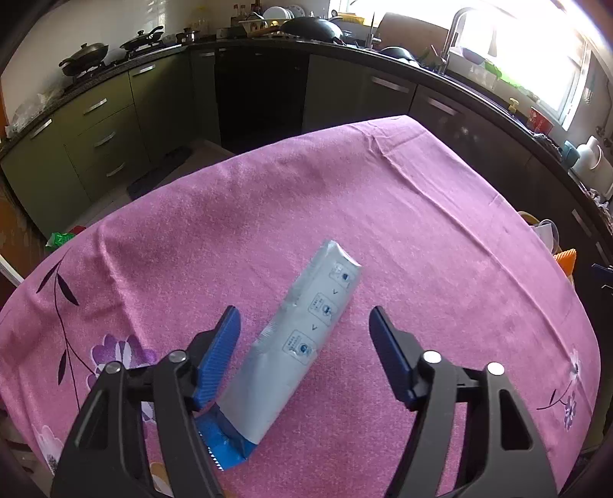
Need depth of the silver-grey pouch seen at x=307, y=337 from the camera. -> 9.7 cm
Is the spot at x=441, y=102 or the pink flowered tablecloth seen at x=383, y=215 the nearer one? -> the pink flowered tablecloth seen at x=383, y=215
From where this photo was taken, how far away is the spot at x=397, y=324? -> 13.0 cm
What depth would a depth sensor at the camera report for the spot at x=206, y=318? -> 12.1 cm
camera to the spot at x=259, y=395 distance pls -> 8.0 cm
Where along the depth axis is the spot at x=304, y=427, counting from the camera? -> 9.3 cm
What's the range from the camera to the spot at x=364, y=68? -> 56.1 cm
